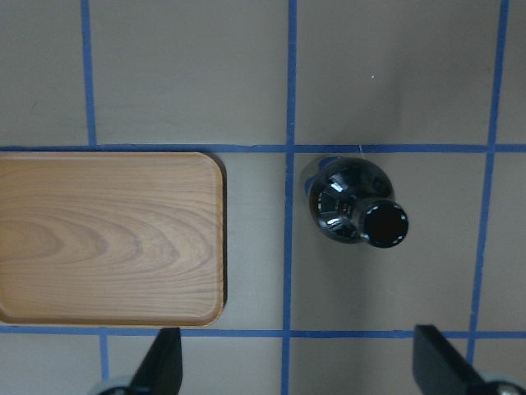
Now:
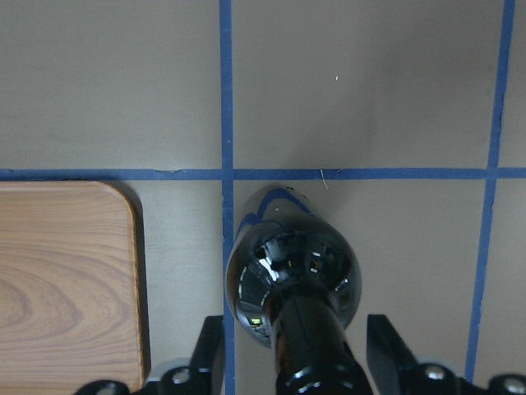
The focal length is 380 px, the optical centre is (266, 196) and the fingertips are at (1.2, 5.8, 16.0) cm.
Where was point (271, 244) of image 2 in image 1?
[337, 175]
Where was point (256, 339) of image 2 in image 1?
[330, 235]
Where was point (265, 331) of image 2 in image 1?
[341, 225]
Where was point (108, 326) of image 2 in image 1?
[198, 262]
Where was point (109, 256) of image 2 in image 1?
[201, 209]
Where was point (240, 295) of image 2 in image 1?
[320, 210]
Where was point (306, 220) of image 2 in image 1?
[360, 160]
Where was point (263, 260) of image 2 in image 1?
[333, 184]
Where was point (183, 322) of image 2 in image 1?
[254, 260]
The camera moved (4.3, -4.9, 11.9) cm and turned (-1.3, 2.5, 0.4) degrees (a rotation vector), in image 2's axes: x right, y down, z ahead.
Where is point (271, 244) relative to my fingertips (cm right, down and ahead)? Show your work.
Same point in image 1: (337, 175)
Lens distortion: small
Without the rotation = (337, 175) rotated by (1.3, -2.5, -0.4) degrees = (320, 166)
Parallax in y = 166 − 244 = -78 px
Pixels from centre = 166 − 196 = -30 px
Depth = (focal length × move down − pixels from centre × move ahead) / parallax = (380 × (-4.9) − (-30) × 11.9) / (-78) = (-1862 − (-357)) / (-78) = -1505 / (-78) = 19.3 cm
Right of the camera = (x − centre x) × depth / focal length = (271 − 266) × 19.3 / 380 = 0.3 cm
Down from the camera = (y − centre y) × depth / focal length = (244 − 196) × 19.3 / 380 = 2.4 cm
From the fingertips = (right, down, depth) − fingertips = (0.3, 2.4, 19.3) − (1.2, 5.8, 16.0) = (-0.9, -3.4, 3.3) cm
Would closing now pinch that exact spot? no
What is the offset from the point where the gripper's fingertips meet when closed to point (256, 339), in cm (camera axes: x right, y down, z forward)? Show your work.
Same point in image 1: (330, 235)
Lens distortion: small
Without the rotation = (330, 235) rotated by (1.3, -2.5, -0.4) degrees = (313, 226)
Parallax in y = 226 − 339 = -113 px
Pixels from centre = 226 − 196 = 30 px
Depth = (focal length × move down − pixels from centre × move ahead) / parallax = (380 × (-4.9) − 30 × 11.9) / (-113) = (-1862 − 357) / (-113) = -2219 / (-113) = 19.6 cm
Right of the camera = (x − centre x) × depth / focal length = (256 − 266) × 19.6 / 380 = -0.5 cm
Down from the camera = (y − centre y) × depth / focal length = (339 − 196) × 19.6 / 380 = 7.4 cm
From the fingertips = (right, down, depth) − fingertips = (-0.5, 7.4, 19.6) − (1.2, 5.8, 16.0) = (-1.7, 1.6, 3.6) cm
Would closing now pinch that exact spot? no
